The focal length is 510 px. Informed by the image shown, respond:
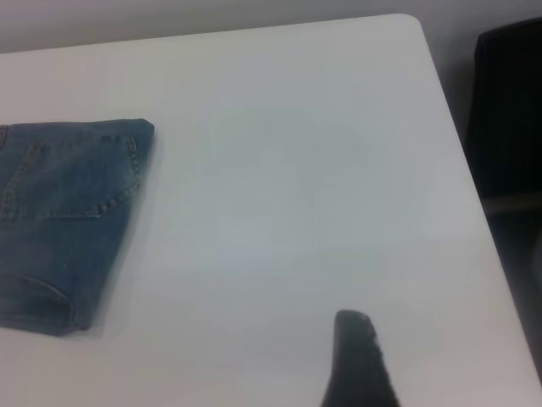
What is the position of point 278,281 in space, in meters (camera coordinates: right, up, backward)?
(0.011, -0.067, -0.468)

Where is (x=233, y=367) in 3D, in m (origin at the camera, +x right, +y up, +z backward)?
(-0.027, -0.133, -0.430)

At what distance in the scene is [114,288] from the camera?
0.482 m

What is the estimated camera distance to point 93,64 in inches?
26.10

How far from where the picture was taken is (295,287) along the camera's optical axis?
0.463 metres

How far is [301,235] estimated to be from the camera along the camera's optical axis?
0.492 m

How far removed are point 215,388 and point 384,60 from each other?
1.356ft

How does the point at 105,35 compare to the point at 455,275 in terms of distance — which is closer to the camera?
the point at 455,275

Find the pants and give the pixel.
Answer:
(60,213)

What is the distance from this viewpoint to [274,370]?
1.393 feet

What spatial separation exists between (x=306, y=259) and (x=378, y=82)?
24.1cm

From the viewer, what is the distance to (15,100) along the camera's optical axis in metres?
0.641

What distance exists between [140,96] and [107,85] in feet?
0.166

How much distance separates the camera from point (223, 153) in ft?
1.832

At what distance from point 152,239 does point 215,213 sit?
0.220 ft

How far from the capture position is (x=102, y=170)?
1.805 feet
